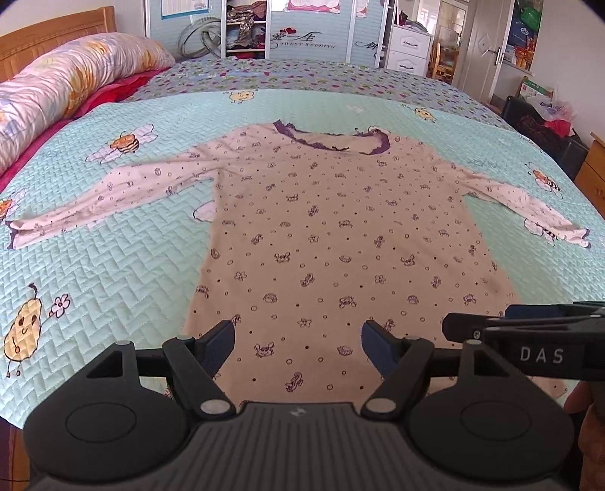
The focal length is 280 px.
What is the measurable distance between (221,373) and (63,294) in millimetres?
225

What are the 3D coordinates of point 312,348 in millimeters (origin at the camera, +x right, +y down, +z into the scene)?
(13, 80, 236)

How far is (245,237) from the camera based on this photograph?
0.33m

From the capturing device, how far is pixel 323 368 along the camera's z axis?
0.736ft

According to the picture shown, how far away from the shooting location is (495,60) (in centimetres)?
160.6

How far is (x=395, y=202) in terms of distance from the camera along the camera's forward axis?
0.39 metres

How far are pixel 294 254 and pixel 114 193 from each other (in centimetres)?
31.0

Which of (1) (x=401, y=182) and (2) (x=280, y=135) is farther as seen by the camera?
(2) (x=280, y=135)

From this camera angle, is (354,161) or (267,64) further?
(267,64)

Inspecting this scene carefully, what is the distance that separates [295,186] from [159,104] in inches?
24.82

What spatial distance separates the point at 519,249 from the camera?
0.35 metres

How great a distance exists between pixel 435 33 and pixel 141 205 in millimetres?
3859

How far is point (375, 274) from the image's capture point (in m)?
0.30

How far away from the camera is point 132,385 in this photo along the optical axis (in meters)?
0.06

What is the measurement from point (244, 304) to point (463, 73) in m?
3.53

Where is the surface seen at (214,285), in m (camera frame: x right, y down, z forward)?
(-0.084, 0.029, 0.277)

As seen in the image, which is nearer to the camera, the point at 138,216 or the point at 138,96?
the point at 138,216

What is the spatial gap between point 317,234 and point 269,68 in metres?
1.06

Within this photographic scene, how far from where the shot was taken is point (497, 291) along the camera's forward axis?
0.28 m

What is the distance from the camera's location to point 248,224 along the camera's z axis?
13.57 inches

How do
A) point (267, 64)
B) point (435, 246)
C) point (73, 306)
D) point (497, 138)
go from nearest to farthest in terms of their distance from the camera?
point (73, 306)
point (435, 246)
point (497, 138)
point (267, 64)

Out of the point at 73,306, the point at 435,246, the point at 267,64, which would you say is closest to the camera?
the point at 73,306

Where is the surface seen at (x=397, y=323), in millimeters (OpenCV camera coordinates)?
(98, 65, 258)
